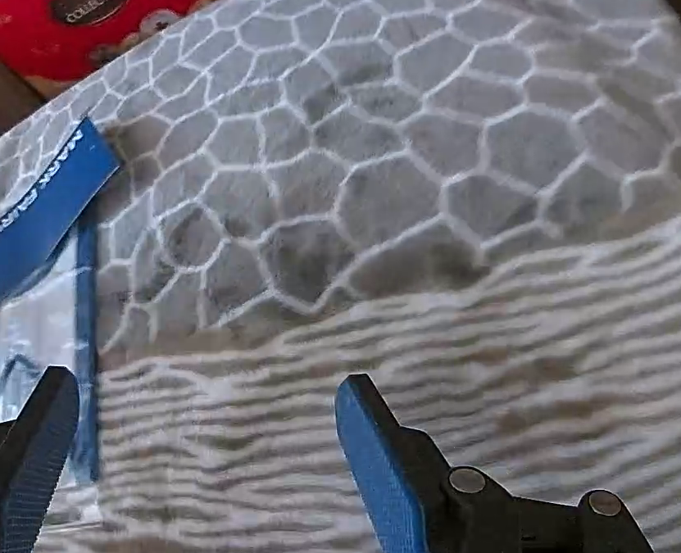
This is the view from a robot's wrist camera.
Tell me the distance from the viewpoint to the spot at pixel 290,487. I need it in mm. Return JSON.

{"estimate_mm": 131}

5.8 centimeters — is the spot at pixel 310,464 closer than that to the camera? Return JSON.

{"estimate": false}

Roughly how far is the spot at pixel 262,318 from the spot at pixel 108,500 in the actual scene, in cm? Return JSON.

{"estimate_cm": 8.1}

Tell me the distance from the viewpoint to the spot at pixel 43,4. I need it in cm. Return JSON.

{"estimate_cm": 46.5}

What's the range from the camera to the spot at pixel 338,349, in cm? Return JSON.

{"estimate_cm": 14.8}

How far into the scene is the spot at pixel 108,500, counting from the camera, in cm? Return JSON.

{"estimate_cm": 14.3}

